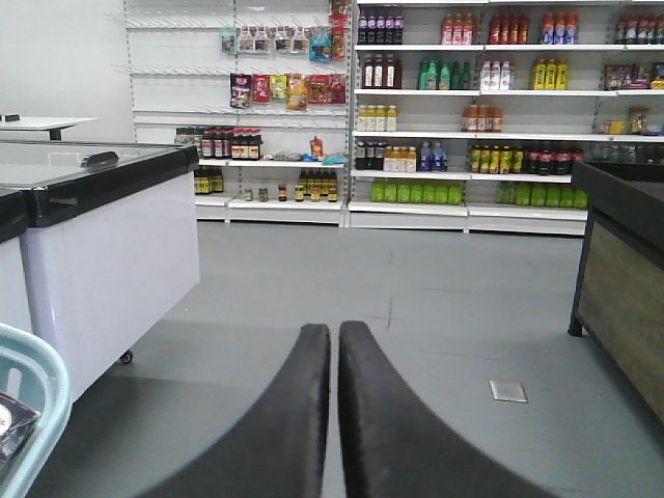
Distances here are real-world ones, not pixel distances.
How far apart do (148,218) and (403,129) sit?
274.7 centimetres

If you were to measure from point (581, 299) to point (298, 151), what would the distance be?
2529 mm

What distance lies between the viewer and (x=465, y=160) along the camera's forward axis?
12.853ft

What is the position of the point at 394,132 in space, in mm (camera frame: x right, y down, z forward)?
(475, -720, 3688)

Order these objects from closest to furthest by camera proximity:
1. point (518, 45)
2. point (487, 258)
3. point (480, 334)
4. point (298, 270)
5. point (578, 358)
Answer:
1. point (578, 358)
2. point (480, 334)
3. point (298, 270)
4. point (487, 258)
5. point (518, 45)

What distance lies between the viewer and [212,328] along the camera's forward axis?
2240mm

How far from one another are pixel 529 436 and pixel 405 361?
53.5 cm

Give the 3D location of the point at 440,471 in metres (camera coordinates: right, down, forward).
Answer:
(0.014, 0.029, 0.063)

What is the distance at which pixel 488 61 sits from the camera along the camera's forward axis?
11.683ft

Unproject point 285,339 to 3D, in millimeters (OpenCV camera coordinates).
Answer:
(-178, 449, 2143)

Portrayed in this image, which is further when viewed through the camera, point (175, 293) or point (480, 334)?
point (480, 334)

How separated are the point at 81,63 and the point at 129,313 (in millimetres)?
3458

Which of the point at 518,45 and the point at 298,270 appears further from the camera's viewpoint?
the point at 518,45

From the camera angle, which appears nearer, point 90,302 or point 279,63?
point 90,302

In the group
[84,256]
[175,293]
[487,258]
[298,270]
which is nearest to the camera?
[84,256]

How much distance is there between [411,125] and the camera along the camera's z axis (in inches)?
154.06

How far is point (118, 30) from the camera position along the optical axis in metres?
4.02

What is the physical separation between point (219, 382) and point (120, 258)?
0.69m

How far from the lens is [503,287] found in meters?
2.73

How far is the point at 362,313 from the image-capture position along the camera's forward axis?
239.7 centimetres

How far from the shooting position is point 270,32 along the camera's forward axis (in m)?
3.88

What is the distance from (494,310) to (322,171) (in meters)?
1.99

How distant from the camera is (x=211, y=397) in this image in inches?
68.60
